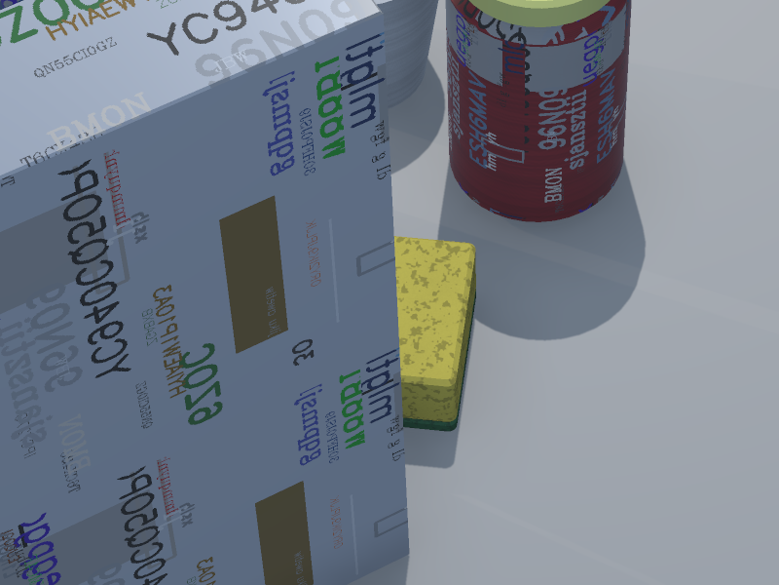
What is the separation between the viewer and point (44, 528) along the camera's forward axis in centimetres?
102.4

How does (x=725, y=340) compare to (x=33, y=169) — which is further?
(x=725, y=340)

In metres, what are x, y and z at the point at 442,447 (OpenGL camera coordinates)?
(0.021, -0.062, -1.197)

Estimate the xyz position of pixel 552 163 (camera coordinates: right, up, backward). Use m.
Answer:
(0.067, 0.053, -1.223)

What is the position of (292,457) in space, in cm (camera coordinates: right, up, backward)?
(-3.5, -5.9, -107.1)

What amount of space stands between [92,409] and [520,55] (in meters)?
0.270

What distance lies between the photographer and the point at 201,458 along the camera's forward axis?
1.041m

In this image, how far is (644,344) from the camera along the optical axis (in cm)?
122.3

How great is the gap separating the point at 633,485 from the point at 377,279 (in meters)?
0.213

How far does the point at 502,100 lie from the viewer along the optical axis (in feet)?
3.920

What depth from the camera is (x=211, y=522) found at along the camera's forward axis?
3.529 feet

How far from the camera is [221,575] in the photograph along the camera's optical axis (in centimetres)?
110.7

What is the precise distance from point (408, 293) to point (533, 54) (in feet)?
0.362

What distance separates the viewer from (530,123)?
1202 mm

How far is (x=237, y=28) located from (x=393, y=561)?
0.322 m

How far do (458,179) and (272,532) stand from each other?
0.225 meters

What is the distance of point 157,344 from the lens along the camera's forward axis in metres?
0.977

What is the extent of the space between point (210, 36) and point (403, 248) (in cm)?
31.9

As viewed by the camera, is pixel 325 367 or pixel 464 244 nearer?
pixel 325 367

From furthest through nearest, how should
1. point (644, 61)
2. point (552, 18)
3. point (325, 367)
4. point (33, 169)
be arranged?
point (644, 61)
point (552, 18)
point (325, 367)
point (33, 169)

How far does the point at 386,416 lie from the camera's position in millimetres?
1083

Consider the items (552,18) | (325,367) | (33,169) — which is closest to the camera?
(33,169)
